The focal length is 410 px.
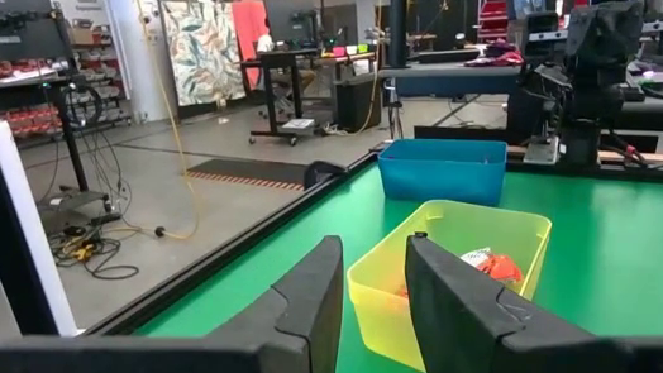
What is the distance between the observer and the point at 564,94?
0.630 m

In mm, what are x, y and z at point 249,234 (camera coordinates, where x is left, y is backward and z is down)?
(104, -528, 62)

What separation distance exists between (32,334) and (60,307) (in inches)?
5.16

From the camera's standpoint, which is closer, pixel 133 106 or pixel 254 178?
pixel 254 178

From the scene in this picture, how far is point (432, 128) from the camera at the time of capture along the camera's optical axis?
66.07 inches

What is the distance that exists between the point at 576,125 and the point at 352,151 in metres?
3.339

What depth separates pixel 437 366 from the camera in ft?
0.268

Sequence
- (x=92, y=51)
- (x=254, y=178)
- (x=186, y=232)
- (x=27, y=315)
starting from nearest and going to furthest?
(x=27, y=315) < (x=186, y=232) < (x=254, y=178) < (x=92, y=51)

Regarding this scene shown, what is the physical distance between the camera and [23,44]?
2.440 meters

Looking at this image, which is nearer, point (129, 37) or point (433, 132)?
point (433, 132)

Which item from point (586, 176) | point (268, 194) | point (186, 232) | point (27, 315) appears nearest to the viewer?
point (586, 176)

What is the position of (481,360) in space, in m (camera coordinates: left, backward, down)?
(-0.023, -0.063, 0.027)

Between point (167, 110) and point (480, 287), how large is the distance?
5.497m

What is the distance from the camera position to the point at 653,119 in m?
0.867

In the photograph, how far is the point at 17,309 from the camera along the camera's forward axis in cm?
148.0

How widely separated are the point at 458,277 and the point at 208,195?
3268mm

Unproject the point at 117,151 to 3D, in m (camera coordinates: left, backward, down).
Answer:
(2.362, -4.519, -0.390)

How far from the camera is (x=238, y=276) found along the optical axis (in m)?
0.463

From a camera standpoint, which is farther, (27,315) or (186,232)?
(186,232)

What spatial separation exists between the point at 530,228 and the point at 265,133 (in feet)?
14.693

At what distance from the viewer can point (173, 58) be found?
513.7 centimetres

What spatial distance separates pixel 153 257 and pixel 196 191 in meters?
1.032

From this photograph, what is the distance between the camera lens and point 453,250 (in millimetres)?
447
